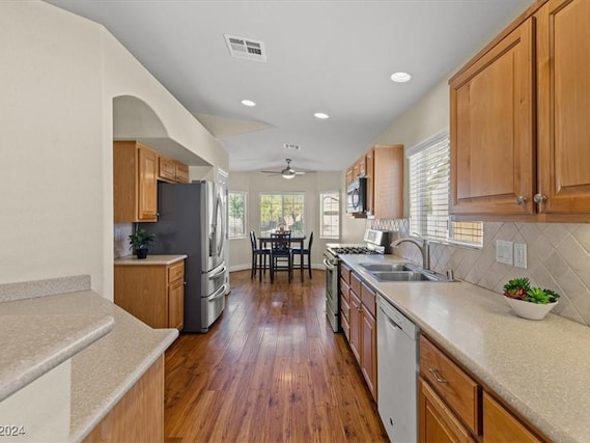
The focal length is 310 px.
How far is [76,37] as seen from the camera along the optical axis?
5.79 ft

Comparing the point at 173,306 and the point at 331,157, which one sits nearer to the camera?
the point at 173,306

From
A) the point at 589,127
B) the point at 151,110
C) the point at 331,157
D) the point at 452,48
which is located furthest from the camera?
the point at 331,157

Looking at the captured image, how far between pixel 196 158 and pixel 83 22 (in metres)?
2.18

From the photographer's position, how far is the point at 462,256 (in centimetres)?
211

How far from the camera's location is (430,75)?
2.45 metres

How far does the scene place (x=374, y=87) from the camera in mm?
2837

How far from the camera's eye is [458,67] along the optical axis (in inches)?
87.8

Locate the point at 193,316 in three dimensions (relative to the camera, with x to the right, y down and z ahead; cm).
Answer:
(-118, 111, 360)

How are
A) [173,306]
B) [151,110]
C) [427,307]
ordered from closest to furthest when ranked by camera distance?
[427,307] → [151,110] → [173,306]

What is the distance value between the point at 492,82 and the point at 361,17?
3.32 feet

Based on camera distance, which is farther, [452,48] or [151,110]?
[151,110]

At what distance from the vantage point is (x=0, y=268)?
1510 millimetres

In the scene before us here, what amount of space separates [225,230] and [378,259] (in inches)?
95.5

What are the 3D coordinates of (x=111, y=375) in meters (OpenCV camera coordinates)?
(-0.52, 0.44, 0.89)

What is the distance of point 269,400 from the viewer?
2.25 m

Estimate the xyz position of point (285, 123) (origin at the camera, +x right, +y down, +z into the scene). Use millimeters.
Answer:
(-132, -1406, 4466)

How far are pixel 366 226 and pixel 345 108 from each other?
2505mm

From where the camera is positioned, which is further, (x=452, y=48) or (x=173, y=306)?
(x=173, y=306)

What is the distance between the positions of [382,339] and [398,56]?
77.7 inches

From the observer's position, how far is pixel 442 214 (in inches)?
99.5

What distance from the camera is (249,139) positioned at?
5.23m

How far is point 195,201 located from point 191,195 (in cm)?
9
